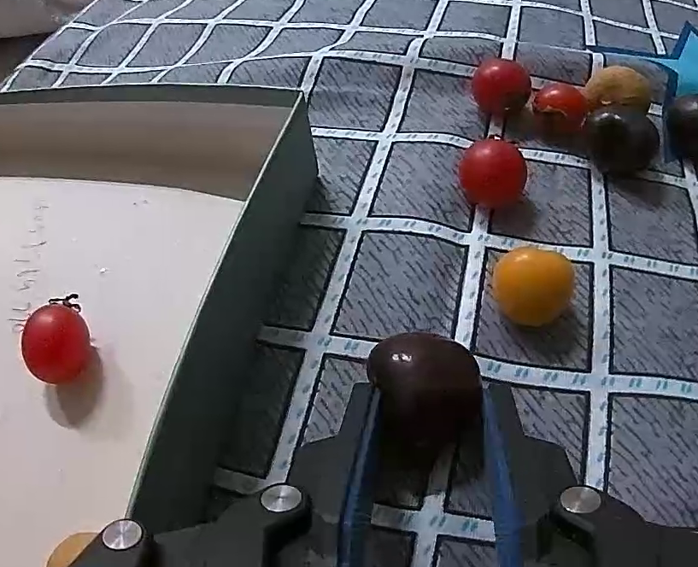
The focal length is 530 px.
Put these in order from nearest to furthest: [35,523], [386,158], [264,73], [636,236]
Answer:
[35,523] < [636,236] < [386,158] < [264,73]

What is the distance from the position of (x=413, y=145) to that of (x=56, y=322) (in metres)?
0.132

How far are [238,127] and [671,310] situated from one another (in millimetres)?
150

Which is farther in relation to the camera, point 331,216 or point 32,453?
point 331,216

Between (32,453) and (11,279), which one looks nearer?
(32,453)

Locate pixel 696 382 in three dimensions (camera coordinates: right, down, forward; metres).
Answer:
(0.096, 0.029, 0.122)

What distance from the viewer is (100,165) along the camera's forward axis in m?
0.192

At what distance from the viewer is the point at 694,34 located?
0.736ft

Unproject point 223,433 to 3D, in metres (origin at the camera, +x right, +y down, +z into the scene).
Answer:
(-0.032, 0.037, 0.127)

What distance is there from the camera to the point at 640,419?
120mm

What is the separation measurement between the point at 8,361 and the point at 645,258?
210mm

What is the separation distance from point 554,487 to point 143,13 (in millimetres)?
328

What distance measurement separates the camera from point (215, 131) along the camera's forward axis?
17.2 cm

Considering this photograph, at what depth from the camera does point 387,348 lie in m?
0.119

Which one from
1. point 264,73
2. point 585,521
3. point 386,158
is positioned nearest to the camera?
point 585,521

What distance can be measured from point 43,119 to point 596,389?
8.95 inches

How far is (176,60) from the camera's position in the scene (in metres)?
0.242

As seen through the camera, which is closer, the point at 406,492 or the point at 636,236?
the point at 406,492

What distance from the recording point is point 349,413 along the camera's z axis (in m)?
0.107

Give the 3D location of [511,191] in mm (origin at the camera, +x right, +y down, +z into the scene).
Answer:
(50, -29, 157)

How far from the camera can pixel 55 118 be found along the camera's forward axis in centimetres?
18.8

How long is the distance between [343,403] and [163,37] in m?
0.229

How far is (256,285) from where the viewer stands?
13.9 cm
